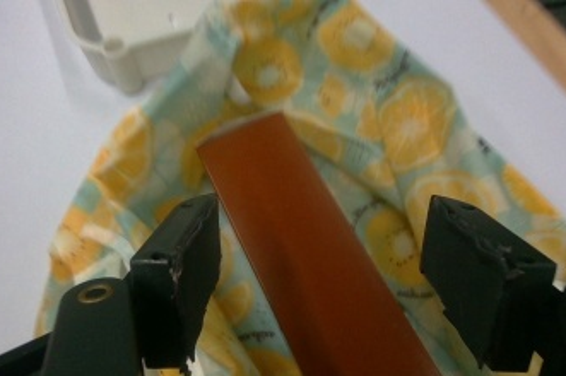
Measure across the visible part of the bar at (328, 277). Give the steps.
Real size ≈ 4.7 cm
Edges: (273, 311), (366, 255)
Size in the image = √((366 - 273)² + (311 - 255)²) = 109 px
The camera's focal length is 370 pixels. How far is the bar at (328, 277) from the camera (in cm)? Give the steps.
Depth = focal length × real size / size in the image = 370 × 4.7 / 109 = 16.0 cm
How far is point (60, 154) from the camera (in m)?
0.236
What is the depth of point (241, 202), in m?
0.171
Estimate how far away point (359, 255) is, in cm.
16.3
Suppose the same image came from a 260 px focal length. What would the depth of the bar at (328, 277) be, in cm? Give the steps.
Depth = focal length × real size / size in the image = 260 × 4.7 / 109 = 11.2 cm
